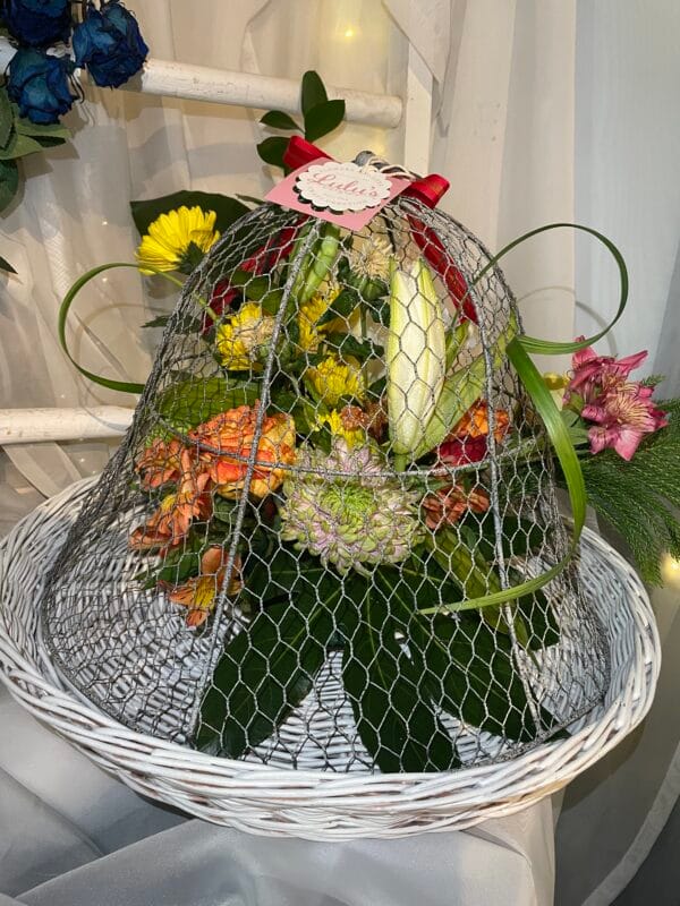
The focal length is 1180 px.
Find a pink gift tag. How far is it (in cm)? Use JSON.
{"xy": [337, 191], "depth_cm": 71.3}
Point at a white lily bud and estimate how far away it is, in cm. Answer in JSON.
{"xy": [413, 356], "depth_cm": 73.2}
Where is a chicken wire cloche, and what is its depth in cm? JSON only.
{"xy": [331, 515], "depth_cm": 73.2}
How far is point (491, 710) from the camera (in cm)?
73.4
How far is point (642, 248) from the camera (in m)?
1.034
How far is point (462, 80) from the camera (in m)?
1.046
